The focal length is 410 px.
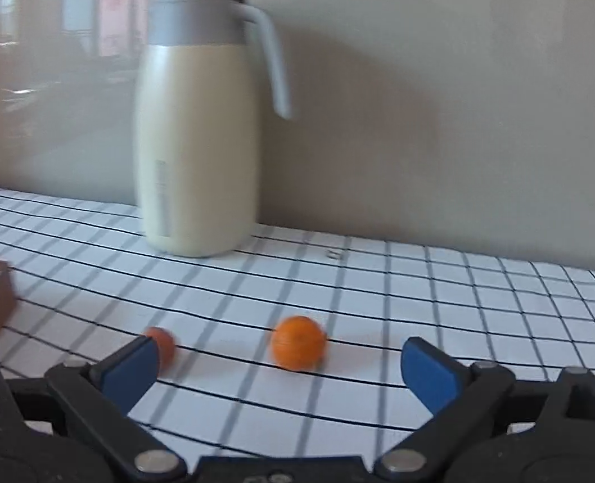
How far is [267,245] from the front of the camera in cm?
47.4

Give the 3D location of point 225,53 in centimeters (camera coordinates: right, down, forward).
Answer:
(-6.7, -17.8, 36.4)

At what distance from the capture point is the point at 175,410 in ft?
0.839

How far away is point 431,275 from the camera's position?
43.5 centimetres

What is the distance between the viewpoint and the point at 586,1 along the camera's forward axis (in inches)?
13.74

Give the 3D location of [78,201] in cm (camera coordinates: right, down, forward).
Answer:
(-32.2, -6.0, 55.6)

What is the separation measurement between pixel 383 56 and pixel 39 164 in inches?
21.34

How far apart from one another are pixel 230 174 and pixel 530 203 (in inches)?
14.29

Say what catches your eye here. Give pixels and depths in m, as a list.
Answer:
- checked cloth [461,311]: 0.378 m

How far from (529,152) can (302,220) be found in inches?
11.77

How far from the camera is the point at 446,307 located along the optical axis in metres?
0.384

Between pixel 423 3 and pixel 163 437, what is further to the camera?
pixel 423 3

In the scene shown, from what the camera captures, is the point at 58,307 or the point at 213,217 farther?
the point at 213,217

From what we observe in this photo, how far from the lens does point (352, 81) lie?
1.488ft

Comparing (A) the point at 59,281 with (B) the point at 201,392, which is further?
(A) the point at 59,281

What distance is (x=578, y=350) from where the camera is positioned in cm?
32.3

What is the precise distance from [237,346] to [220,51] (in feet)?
0.870

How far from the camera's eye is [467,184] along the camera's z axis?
47.5 centimetres
